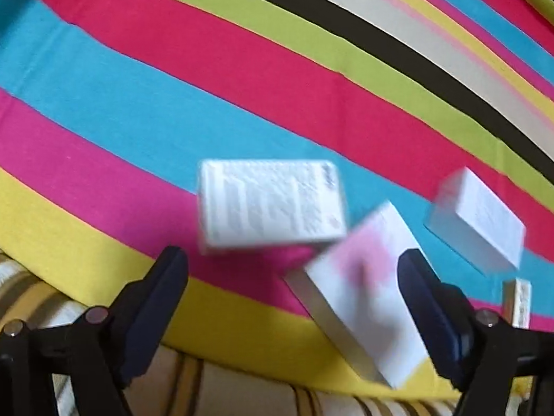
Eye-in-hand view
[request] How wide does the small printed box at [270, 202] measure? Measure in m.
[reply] 0.040
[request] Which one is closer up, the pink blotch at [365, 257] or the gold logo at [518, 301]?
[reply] pink blotch
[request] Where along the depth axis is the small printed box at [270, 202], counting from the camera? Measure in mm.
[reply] 144
